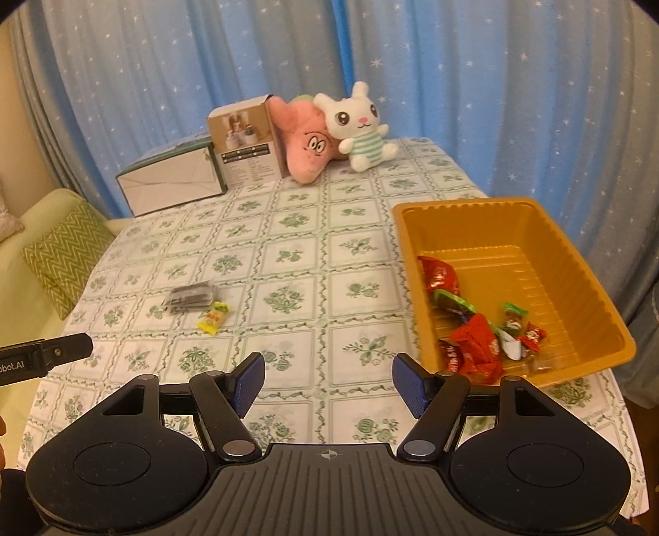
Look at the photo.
what is distance of the candy at (214,322) to the camera
A rough figure will do. 365 mm.
quick q: the packet at (190,296) farther from cam than the orange tray at (585,289)? Yes.
Range to the spot at pixel (159,347)? A rough figure will do. 361 mm.
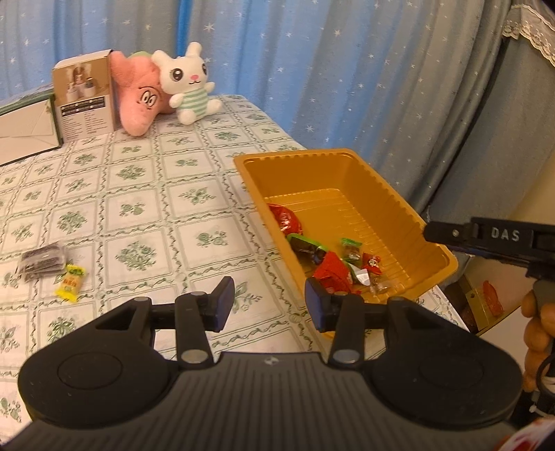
what is distance of the spot at pixel (255,157) to the camera
A rough figure will do. 361 mm.
quick q: the spot at pixel (376,132) farther from cam than the tablecloth at (139,215)? Yes.
Range to the spot at pixel (91,235)? A rough figure will do. 292 mm.
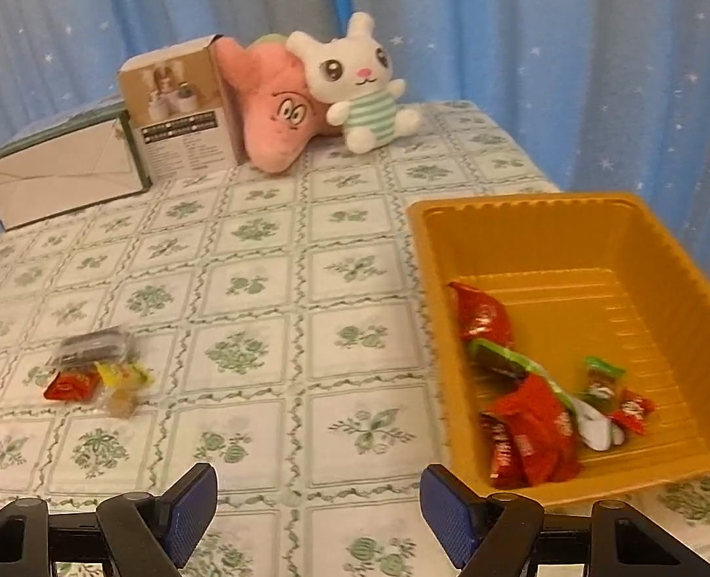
what is distance of the spot at pixel (491,257) to the camera
A rough figure will do. 414 mm.
quick q: the spot at pixel (76,439) farther from cam than the spot at pixel (643,58)? No.
Range to the spot at pixel (35,382)? A rough figure will do. 381 mm.
